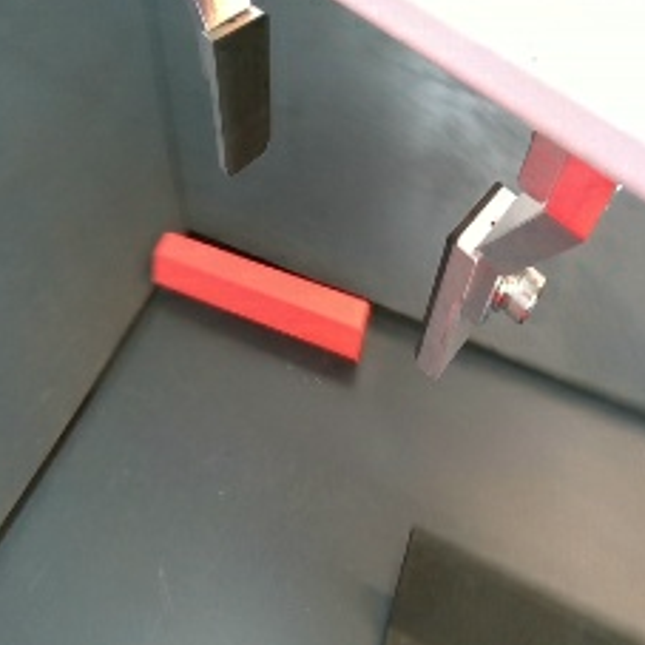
From the image, estimate how long the red board at 311,313 really is. Give it in mm. Reply in plain English.
Maybe 148 mm.
